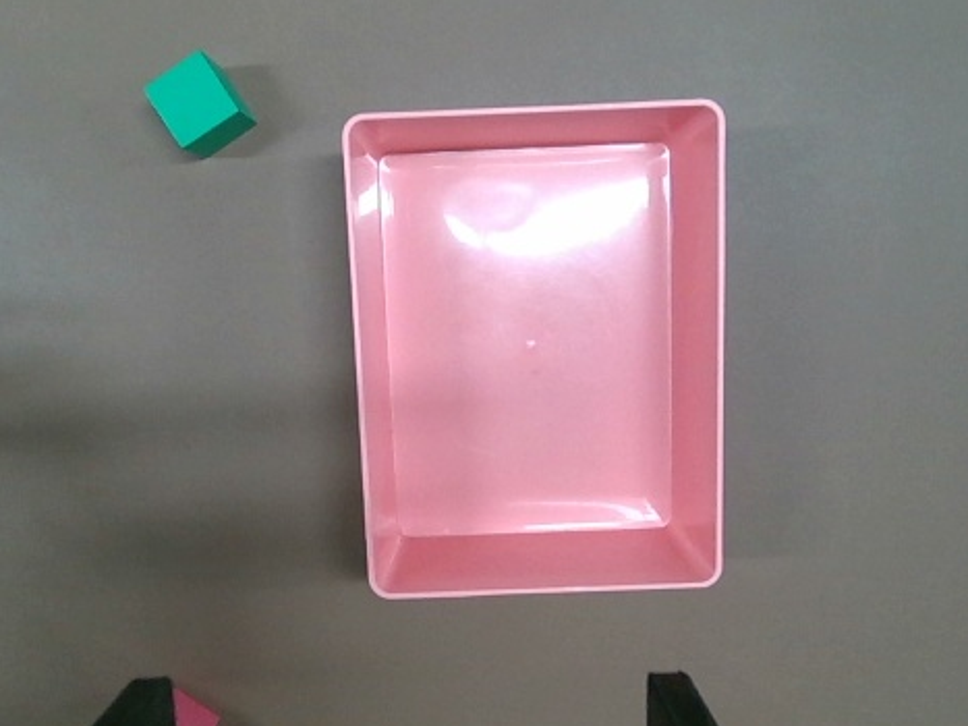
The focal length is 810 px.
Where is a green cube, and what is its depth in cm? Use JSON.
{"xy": [195, 98], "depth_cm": 55.4}
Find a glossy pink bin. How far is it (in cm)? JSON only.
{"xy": [535, 249], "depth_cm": 61.4}
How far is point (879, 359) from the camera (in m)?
0.62
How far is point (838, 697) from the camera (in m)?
0.67
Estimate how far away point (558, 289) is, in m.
0.62
